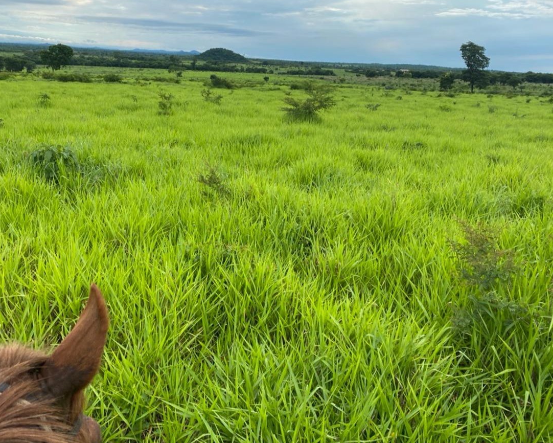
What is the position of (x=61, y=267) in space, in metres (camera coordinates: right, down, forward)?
(-1.35, 0.29, 2.32)

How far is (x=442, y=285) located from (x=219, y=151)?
4766 millimetres

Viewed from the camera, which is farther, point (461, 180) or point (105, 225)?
point (461, 180)

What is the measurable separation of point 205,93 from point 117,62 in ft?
240

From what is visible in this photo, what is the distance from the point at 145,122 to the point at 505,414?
30.3 ft

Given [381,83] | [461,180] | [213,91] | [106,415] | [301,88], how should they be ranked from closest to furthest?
1. [106,415]
2. [461,180]
3. [213,91]
4. [301,88]
5. [381,83]

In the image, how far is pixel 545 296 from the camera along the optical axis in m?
2.27

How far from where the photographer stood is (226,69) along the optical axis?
75.5 meters

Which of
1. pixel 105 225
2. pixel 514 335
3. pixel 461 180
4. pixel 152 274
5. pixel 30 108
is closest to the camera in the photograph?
pixel 514 335

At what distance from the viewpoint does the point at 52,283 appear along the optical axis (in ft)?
7.22

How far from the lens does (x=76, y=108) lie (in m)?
11.9

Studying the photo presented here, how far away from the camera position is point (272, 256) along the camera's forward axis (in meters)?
2.83

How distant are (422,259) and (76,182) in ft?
11.6

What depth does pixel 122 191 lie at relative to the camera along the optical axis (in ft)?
12.8

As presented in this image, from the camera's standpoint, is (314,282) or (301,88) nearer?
(314,282)

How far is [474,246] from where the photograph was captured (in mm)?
2424

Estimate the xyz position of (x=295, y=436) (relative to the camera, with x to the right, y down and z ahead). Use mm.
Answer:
(74, 827, 1428)

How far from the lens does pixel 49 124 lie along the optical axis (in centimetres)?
782

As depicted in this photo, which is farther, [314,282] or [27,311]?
[314,282]

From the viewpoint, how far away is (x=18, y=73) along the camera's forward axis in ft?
120

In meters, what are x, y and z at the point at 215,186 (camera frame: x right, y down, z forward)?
(-0.63, -0.36, 3.84)

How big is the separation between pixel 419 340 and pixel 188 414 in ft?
3.93

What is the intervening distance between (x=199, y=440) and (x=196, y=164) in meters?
4.04
